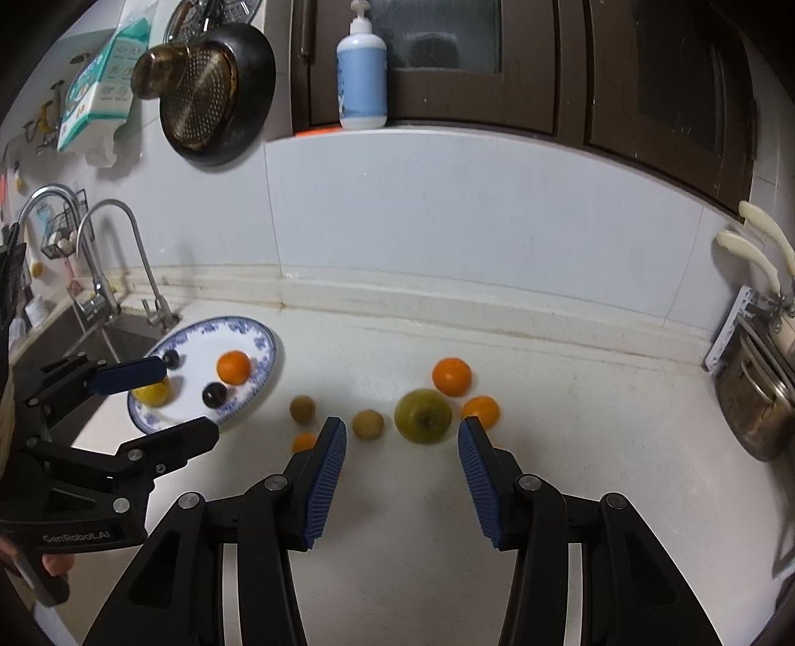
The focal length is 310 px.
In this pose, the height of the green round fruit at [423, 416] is 4.6 cm.
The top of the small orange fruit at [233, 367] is 3.5 cm above the countertop.
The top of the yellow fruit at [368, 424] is 2.3 cm above the countertop.
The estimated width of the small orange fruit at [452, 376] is 3.9 cm.
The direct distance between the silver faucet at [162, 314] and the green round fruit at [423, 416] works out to 46.8 cm.
